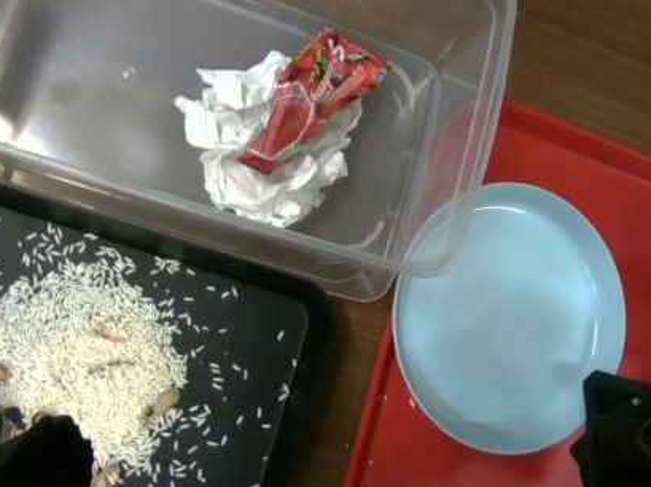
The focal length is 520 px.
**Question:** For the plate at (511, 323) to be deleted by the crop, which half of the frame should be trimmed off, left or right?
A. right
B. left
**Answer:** A. right

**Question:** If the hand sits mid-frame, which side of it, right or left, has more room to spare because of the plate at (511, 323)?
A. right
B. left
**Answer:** B. left

